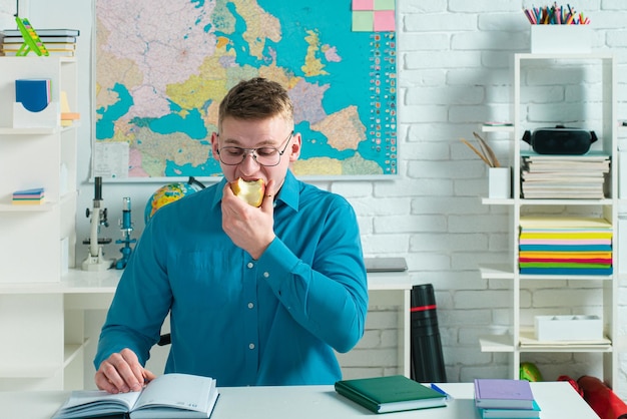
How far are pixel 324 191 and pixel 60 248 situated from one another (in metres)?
1.45

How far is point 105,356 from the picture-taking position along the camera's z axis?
1865mm

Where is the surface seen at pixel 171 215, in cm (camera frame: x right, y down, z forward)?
(-33, 1, 206)

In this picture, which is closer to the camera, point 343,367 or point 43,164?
point 43,164

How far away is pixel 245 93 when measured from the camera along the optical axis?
6.35 ft

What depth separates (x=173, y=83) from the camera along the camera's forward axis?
361 cm

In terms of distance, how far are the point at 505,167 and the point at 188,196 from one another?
5.99ft

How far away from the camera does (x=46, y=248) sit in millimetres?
3209

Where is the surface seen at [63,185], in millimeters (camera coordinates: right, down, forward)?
(-949, -89, 3352)

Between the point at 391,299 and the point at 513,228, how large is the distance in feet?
2.01

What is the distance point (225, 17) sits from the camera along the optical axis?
3.60 metres

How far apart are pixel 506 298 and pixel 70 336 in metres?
1.81

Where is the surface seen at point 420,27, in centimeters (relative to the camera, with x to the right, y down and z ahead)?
(44, -75, 364)

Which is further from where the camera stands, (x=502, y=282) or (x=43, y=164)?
(x=502, y=282)

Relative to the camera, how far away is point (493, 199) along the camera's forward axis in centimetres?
342

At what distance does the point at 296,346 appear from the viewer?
1987mm

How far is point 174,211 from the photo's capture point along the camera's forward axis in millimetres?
2070

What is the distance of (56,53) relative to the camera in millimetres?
3309

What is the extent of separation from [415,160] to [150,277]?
1881mm

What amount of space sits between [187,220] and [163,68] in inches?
67.1
